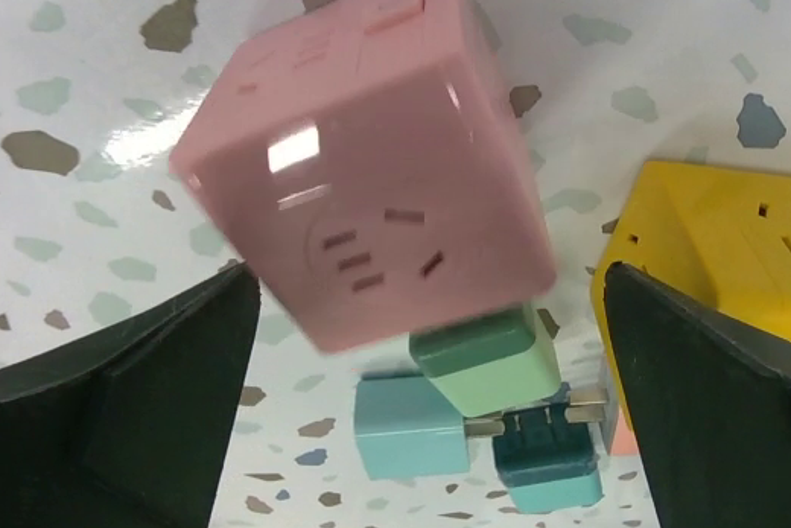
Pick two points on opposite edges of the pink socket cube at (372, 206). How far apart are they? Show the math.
Physical span ≈ 7.9 cm
Opposite edges: (294, 20), (423, 327)
Apparent span = √((423 - 294)² + (327 - 20)²) = 333 px
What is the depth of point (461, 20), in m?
0.11
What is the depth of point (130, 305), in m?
0.21
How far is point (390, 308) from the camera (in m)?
0.12
